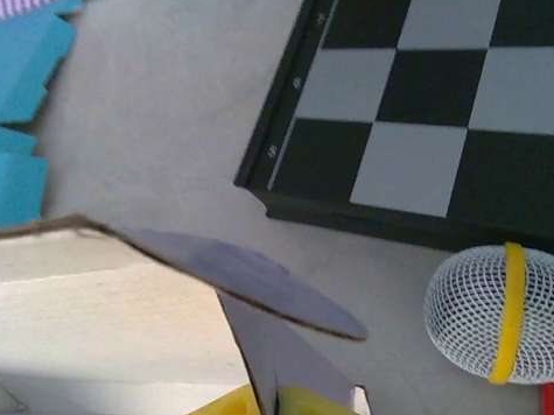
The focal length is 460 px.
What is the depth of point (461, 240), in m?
0.194
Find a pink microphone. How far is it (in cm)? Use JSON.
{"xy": [514, 315], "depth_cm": 14.7}
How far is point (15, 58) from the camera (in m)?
0.397
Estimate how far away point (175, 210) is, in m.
0.288
